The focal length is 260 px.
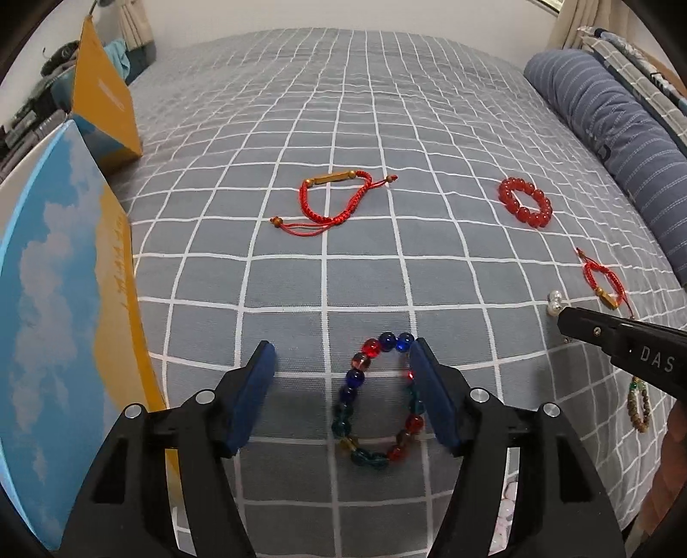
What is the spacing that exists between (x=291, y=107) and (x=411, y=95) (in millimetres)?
218

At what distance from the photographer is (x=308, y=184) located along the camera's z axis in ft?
0.670

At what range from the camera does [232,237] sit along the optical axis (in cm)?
17.2

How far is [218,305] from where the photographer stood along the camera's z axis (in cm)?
14.5

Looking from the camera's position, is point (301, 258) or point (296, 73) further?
point (296, 73)

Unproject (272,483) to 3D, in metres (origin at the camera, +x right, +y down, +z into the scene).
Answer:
(-0.035, 0.101, 0.101)

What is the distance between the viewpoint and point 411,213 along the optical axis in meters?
0.190

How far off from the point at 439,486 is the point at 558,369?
11.1cm

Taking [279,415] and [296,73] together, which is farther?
[296,73]

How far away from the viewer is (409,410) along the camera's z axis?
12.2 cm

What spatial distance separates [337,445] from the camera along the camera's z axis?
11.4 cm

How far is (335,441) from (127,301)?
0.499 ft

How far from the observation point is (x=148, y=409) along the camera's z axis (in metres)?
0.097

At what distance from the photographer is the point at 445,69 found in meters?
0.506

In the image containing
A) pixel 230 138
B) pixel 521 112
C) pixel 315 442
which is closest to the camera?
pixel 315 442

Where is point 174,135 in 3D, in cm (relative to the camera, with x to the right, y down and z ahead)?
(-23.8, -20.9, 27.8)

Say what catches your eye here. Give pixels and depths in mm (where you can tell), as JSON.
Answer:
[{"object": "pearls", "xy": [555, 301], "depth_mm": 153}, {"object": "yellow box", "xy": [103, 99]}, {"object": "multicoloured bead bracelet", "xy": [346, 394]}]

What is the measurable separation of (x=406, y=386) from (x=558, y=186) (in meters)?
0.344
